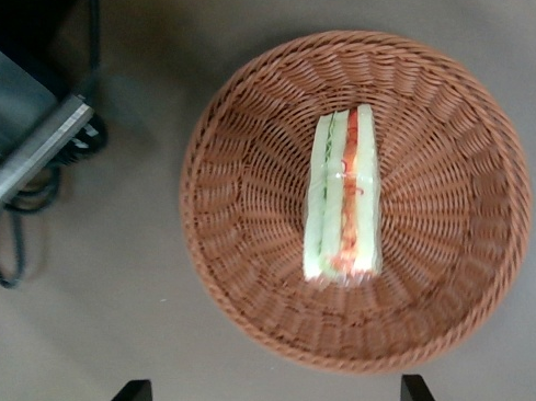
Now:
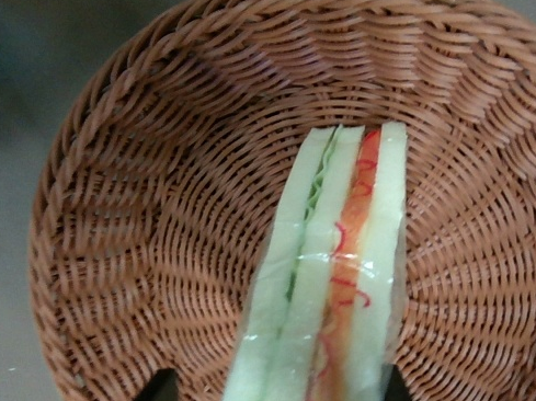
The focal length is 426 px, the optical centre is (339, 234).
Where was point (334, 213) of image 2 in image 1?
[340, 155]
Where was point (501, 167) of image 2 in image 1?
[430, 117]
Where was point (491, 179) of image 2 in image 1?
[426, 125]
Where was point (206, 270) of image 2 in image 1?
[273, 210]
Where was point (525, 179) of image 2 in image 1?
[445, 122]
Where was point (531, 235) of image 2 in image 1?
[455, 153]
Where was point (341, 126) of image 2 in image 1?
[336, 112]
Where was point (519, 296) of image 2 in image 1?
[455, 190]
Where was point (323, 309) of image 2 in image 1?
[342, 199]
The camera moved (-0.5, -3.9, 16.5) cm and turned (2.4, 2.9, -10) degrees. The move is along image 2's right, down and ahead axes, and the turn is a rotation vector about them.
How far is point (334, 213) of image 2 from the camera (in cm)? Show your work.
In image 1: (340, 155)
Lens distortion: small
Corrected for the turn = (340, 155) rotated by (-2.4, -2.9, 10) degrees = (331, 173)
Parallax in y = 173 - 213 = -40 px
Pixels from centre = 173 - 234 = -61 px
Depth = (focal length · move down - pixels from centre · move ahead) / parallax = (426 · (-3.9) - (-61) · 16.5) / (-40) = (-1661.4 - (-1006.5)) / (-40) = -654.9 / (-40) = 16.4 cm
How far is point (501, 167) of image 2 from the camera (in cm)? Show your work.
In image 1: (430, 117)
Lens distortion: small
Corrected for the turn = (430, 117) rotated by (-2.4, -2.9, 10) degrees = (424, 152)
Parallax in x = 424 - 501 = -77 px
Pixels from centre = 424 - 339 = 85 px
Depth = (focal length · move right - pixels from centre · move ahead) / parallax = (426 · (-0.5) - 85 · 16.5) / (-77) = (-213 - 1402.5) / (-77) = -1615.5 / (-77) = 21.0 cm
